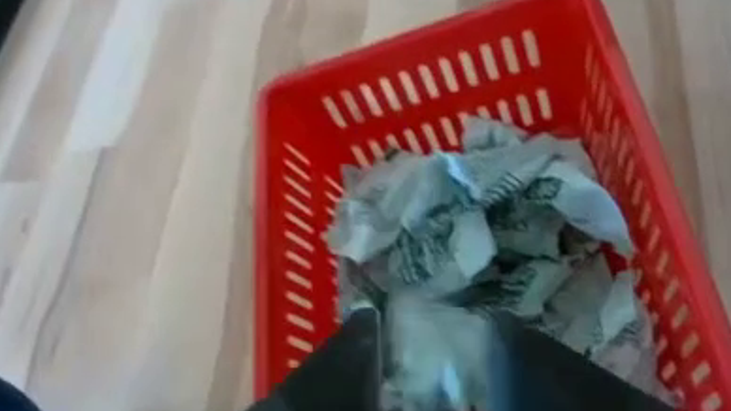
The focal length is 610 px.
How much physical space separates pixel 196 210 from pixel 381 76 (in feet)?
0.379

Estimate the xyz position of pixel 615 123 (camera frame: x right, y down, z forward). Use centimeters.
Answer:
(6.8, -2.2, 16.6)

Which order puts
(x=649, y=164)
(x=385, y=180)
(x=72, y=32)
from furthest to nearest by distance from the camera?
(x=72, y=32) → (x=385, y=180) → (x=649, y=164)

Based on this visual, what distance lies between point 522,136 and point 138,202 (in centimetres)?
18.4

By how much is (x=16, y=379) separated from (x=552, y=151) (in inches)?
9.72

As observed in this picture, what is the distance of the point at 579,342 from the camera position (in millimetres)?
169

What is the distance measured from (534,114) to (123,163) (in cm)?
20.5

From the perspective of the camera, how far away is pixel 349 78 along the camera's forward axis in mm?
208

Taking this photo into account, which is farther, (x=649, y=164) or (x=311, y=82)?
(x=311, y=82)

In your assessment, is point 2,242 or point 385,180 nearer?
point 385,180

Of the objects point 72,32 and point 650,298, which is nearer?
point 650,298

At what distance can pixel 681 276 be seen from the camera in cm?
13.6

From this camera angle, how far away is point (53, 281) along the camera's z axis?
289 millimetres

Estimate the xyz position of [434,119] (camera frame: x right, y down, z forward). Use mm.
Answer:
(25, -31, 220)

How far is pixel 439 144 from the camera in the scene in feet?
0.745

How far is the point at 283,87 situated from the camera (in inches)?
8.25

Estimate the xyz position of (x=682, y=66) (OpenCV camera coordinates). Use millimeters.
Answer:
(114, -50, 218)

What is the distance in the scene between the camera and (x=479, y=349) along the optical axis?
15.3cm

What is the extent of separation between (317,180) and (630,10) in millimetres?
139

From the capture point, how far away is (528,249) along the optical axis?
0.179 meters

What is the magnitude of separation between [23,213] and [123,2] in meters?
0.145

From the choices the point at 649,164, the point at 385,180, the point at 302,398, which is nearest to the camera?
the point at 302,398

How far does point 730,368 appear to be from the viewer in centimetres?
12.2
